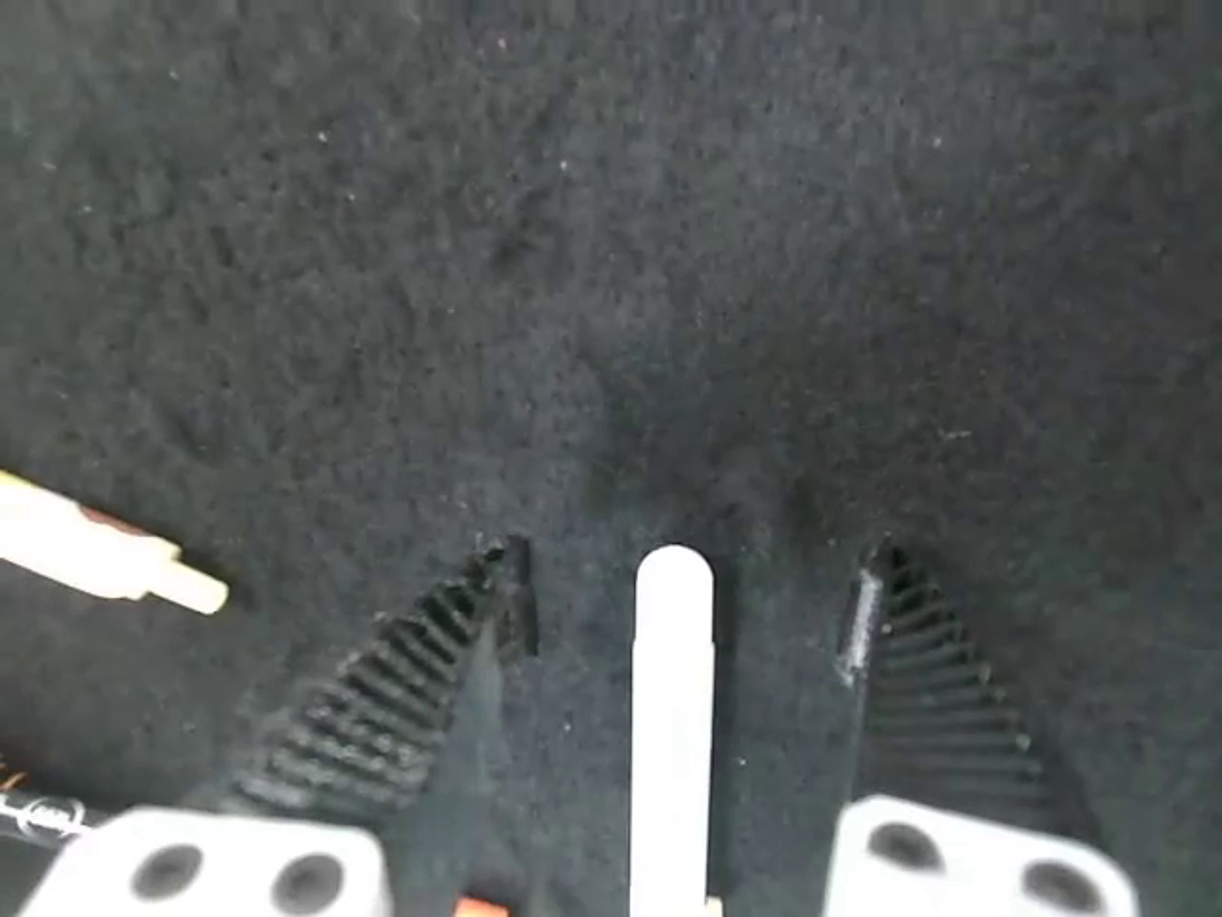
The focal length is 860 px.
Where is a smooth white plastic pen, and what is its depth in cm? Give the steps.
Position in the image: (673, 747)
Edges: (633, 730), (711, 731)
Apparent span = √((711 − 633)² + (731 − 730)²) = 78 px
Actual span ≈ 1.4 cm
Depth = focal length × actual span ÷ apparent span = 860 × 1.4 ÷ 78 = 15.4 cm
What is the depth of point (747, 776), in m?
0.158
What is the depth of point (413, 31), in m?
0.135
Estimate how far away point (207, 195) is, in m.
0.148
